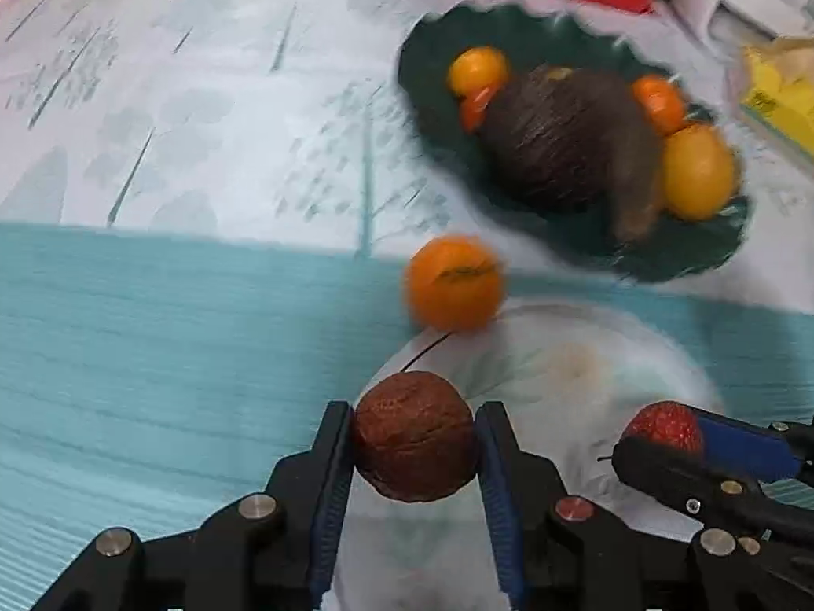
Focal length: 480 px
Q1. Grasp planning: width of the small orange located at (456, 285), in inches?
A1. 1.5 inches

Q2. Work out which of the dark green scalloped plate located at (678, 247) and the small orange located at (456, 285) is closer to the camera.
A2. the small orange

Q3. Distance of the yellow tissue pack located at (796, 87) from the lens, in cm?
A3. 30.4 centimetres

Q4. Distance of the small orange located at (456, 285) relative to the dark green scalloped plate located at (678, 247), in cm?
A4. 14.4 centimetres

